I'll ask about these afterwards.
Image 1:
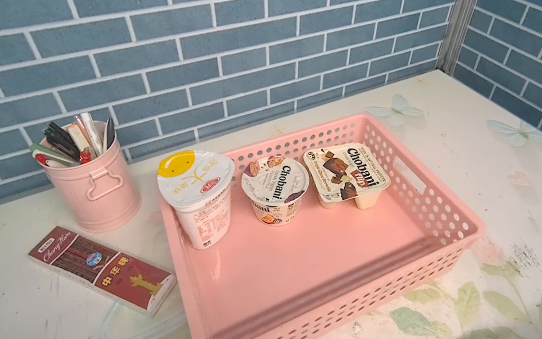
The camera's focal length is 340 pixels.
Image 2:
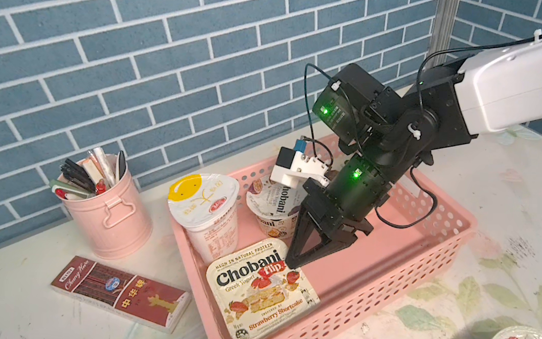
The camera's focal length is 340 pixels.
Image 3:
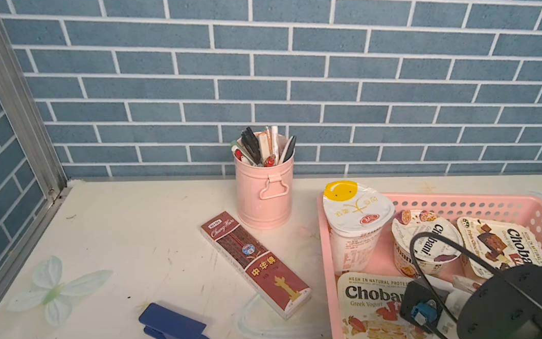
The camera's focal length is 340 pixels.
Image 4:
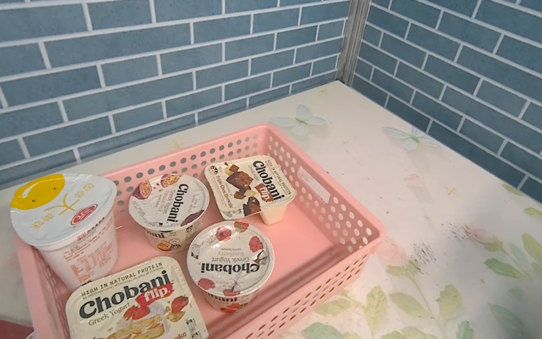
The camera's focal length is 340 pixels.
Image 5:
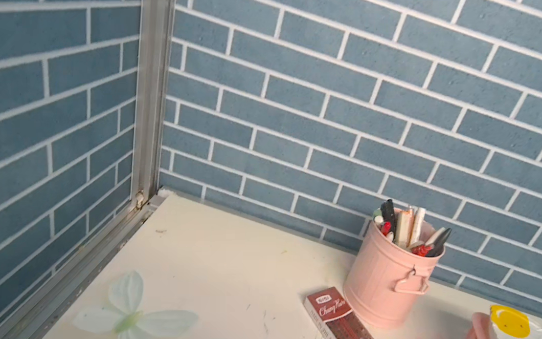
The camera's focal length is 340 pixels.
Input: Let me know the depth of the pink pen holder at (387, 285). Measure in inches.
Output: about 16.0 inches
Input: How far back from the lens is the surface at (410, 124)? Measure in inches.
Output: about 19.0 inches
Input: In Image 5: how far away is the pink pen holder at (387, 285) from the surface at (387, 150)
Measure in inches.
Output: about 7.5 inches
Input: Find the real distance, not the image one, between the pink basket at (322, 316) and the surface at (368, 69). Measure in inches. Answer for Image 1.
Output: about 21.9 inches
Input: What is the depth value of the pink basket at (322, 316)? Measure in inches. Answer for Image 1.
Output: about 13.7 inches
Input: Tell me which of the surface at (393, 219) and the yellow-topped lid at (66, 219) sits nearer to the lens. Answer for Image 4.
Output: the yellow-topped lid at (66, 219)
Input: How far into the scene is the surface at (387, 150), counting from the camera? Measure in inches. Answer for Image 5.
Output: about 19.9 inches
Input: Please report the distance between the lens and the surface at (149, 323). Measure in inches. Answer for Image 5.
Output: about 14.6 inches
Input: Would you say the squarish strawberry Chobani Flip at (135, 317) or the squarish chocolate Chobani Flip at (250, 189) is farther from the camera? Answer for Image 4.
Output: the squarish chocolate Chobani Flip
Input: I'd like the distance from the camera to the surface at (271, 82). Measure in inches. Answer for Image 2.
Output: about 26.9 inches
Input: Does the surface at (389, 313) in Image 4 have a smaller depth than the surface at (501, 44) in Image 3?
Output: yep
